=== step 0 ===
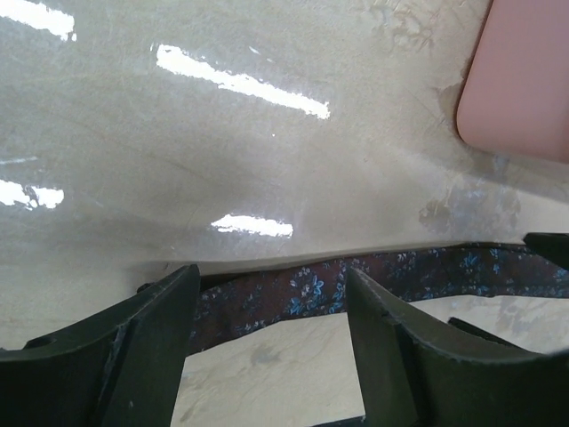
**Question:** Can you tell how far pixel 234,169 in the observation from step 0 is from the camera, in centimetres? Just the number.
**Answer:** 18.6

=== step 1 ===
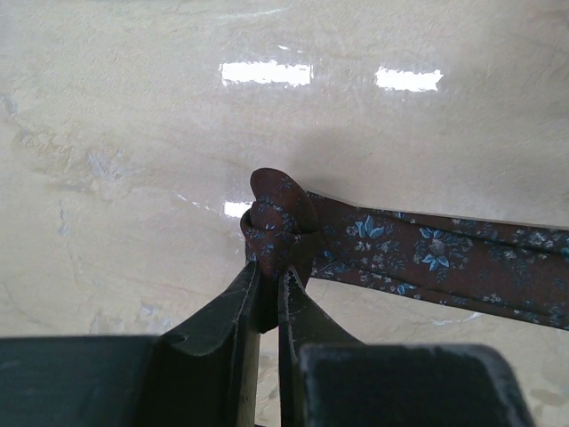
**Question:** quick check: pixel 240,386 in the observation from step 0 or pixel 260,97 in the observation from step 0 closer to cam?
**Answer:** pixel 260,97 in the observation from step 0

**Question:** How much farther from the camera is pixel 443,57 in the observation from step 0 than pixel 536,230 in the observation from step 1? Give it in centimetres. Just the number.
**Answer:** 4.7

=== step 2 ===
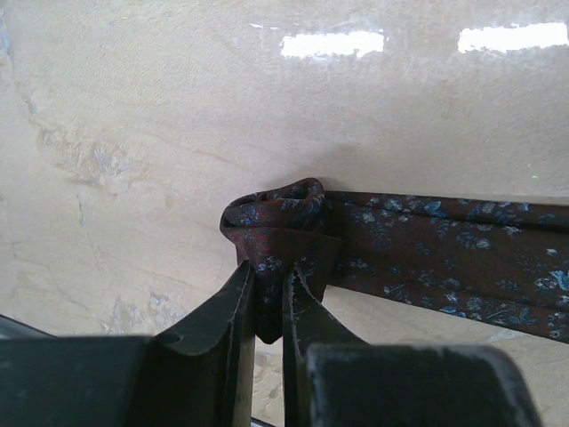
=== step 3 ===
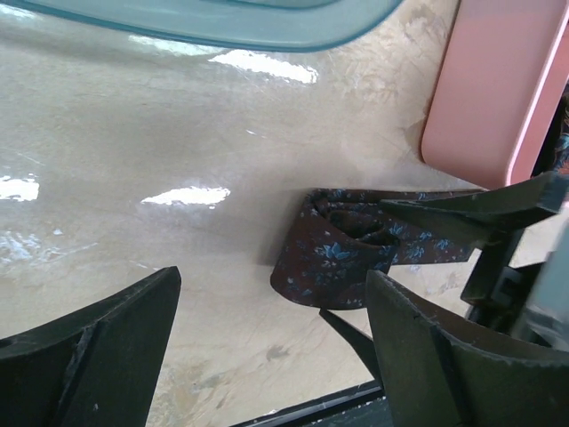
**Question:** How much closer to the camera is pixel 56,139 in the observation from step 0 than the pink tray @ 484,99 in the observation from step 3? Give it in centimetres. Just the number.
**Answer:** 8.5

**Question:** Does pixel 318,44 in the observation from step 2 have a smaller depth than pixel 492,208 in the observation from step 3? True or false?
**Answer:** True

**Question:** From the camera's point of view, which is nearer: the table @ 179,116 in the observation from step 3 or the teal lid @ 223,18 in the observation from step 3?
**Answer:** teal lid

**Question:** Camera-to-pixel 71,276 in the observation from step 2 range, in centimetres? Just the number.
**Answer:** 28.5

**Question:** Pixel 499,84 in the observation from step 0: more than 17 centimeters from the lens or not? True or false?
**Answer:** True

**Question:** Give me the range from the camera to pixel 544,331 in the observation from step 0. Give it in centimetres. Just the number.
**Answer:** 41.1

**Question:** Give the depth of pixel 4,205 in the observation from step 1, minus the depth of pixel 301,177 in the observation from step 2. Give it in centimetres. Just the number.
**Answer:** 7.0

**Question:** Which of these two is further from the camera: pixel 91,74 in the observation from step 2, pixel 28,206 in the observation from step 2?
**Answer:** pixel 28,206 in the observation from step 2

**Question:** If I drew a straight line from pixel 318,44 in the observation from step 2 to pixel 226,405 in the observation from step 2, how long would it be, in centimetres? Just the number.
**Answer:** 14.4

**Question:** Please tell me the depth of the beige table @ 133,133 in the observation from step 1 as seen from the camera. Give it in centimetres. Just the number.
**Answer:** 21.3

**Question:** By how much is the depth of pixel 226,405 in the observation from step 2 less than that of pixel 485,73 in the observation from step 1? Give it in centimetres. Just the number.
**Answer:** 10.0

